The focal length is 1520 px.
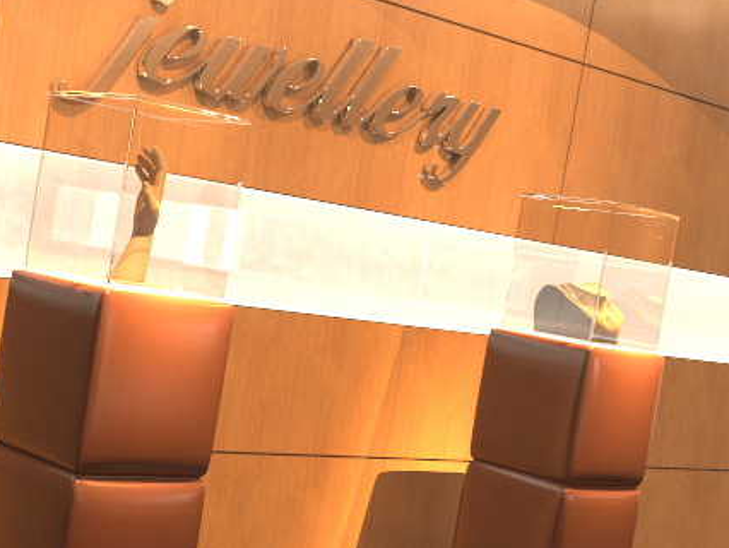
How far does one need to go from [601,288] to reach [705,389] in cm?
220

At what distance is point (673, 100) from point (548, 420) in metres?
2.06

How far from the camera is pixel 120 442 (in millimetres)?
3900

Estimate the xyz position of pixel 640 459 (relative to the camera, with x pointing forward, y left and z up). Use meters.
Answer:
(5.59, -0.98, -0.67)

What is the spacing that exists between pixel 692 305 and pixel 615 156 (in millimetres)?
966

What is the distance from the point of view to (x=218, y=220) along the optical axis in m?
4.10

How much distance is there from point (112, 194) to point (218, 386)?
2.03ft

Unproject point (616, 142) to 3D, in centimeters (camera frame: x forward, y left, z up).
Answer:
(662, -106, 55)

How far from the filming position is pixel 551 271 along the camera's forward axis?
550cm

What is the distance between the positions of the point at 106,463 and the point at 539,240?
219cm

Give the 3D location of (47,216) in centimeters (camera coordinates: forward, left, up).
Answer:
(408, 86, 16)

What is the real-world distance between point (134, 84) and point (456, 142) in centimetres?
150

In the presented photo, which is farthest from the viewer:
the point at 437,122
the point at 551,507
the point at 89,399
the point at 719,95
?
the point at 719,95

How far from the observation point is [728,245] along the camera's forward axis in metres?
7.33

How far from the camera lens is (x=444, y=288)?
5.97 m

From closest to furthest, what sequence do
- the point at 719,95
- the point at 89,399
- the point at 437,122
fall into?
the point at 89,399, the point at 437,122, the point at 719,95

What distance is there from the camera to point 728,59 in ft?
23.4

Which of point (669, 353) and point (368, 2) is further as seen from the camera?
point (669, 353)

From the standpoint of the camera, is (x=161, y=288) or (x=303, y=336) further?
(x=303, y=336)

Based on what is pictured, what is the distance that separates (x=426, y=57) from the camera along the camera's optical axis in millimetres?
5729

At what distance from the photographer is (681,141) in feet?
22.8

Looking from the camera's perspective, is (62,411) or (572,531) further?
(572,531)

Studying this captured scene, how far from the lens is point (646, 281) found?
5541 mm
